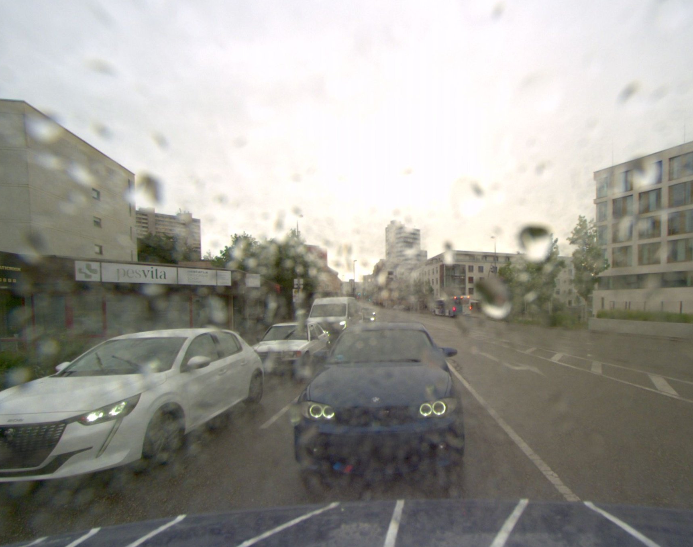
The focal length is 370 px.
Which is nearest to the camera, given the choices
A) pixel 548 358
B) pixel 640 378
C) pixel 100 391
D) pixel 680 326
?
pixel 100 391

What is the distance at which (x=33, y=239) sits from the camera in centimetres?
3286

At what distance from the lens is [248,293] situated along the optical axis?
28.7 meters

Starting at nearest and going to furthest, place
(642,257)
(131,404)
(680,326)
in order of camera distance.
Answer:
(131,404)
(680,326)
(642,257)

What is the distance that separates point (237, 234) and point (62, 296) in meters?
30.4

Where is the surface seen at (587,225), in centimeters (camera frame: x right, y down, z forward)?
(1591, -319, 2235)

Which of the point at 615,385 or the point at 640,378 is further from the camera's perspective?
the point at 640,378

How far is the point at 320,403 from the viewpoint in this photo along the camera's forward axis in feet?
11.9

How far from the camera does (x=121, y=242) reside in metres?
45.0

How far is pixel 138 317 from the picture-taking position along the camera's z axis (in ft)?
63.3

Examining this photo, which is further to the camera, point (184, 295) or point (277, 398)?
point (184, 295)

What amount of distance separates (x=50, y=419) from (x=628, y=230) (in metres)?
56.9

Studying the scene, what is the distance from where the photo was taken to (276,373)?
9.56m

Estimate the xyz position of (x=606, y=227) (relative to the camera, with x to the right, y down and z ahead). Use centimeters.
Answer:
(3604, -650, 4644)

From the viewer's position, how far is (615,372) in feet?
26.3

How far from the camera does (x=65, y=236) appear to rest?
36.3 m

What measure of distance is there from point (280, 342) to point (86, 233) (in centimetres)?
3546

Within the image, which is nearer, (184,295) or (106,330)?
(106,330)

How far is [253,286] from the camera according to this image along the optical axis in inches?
929

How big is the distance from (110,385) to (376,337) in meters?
3.11

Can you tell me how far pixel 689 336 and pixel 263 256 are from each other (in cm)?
4369

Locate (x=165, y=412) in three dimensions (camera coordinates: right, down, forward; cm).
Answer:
(-195, 156, 425)

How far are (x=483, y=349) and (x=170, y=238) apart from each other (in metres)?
62.0
